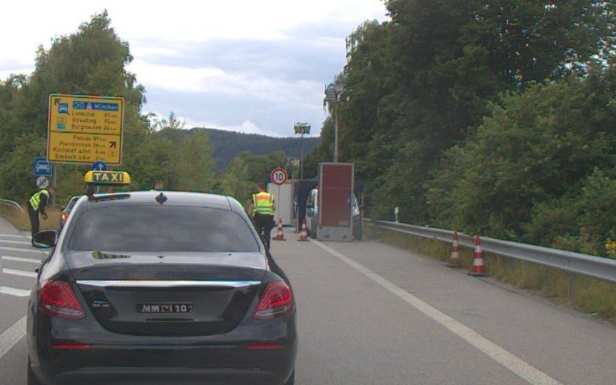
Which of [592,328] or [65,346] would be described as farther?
[592,328]

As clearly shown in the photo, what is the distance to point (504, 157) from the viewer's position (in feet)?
82.1

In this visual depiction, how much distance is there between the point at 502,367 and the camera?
10421mm

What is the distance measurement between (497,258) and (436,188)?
14.0 meters

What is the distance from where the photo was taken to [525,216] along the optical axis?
25.3m

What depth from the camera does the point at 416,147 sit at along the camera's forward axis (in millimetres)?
47108

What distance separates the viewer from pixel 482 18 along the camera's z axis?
41.8m

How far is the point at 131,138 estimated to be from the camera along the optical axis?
201ft

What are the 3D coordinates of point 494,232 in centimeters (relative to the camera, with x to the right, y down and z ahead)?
(401, 82, 2524)

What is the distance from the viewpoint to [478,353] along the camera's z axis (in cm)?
1128

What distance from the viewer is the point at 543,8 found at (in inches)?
1587

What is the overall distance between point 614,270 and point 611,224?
521cm

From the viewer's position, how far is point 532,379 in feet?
32.1

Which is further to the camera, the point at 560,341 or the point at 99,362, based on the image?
the point at 560,341

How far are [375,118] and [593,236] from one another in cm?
3989

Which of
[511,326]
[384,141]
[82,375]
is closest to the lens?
[82,375]

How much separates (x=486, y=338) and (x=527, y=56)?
3044 centimetres

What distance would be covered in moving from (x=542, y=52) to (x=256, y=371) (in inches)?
1394

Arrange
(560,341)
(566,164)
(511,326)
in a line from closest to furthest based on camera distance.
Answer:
(560,341) → (511,326) → (566,164)

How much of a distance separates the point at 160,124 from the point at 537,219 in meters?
42.5

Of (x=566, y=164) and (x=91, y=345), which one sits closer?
(x=91, y=345)

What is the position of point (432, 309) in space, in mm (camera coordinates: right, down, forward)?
(1675, 1502, 15723)

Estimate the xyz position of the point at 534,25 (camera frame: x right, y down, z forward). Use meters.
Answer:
(7.80, -5.50, 40.51)
